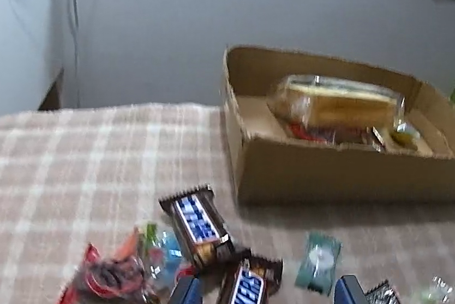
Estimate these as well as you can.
direction to move the red packet to reach the green sachet, left or right: right
Carrying the red packet to the cardboard box located at (x=357, y=183) means a horizontal move to the right in the frame.
In image terms, the vertical direction the cardboard box located at (x=357, y=183) must move to reach the red packet is down.
In image terms, the vertical direction the cardboard box located at (x=357, y=183) must move to reach the green sachet is down.
depth from camera, the red packet vs the cardboard box located at (x=357, y=183): closer
Pushing the green sachet to the red packet moves it, in depth from the camera, closer
